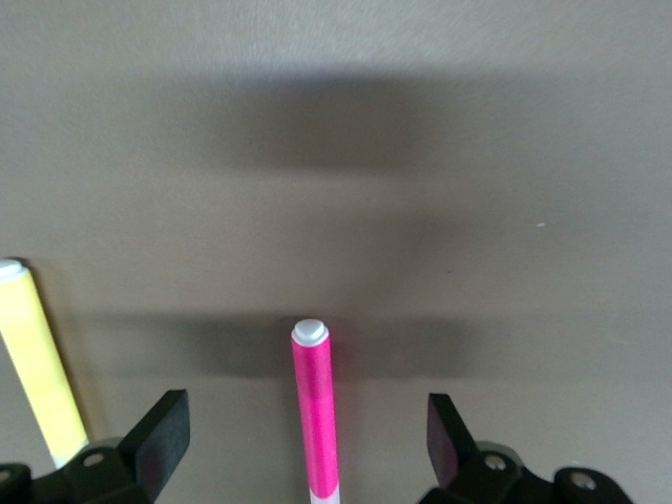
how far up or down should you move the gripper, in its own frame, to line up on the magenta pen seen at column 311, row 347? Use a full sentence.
The TCP, moving up or down in gripper coordinates to center on the magenta pen seen at column 311, row 347, needs to go 0.8in up.
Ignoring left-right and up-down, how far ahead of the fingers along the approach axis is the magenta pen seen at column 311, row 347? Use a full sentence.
Counting only the direction the gripper points, the magenta pen seen at column 311, row 347 is ahead of the jaw tips by 0.3in.
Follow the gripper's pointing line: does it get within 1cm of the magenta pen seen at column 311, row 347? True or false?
False.
